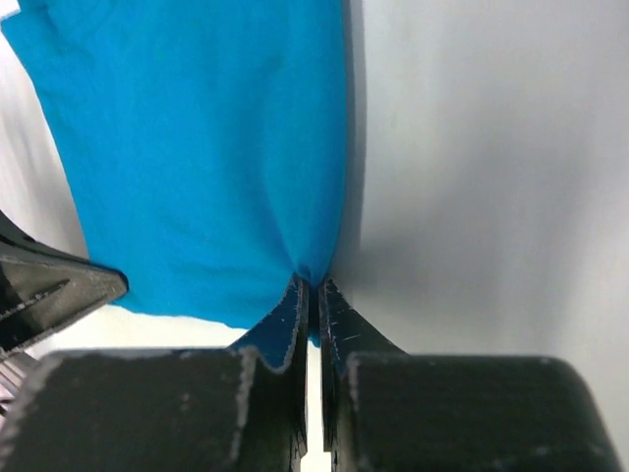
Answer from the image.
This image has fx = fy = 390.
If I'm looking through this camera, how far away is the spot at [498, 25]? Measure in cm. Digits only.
9.7

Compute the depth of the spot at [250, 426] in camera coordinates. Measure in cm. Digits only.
3.5

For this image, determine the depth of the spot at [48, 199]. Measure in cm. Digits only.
32.1

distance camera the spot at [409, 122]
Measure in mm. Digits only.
117

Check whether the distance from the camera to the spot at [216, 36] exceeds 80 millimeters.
yes

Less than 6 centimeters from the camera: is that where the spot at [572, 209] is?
no

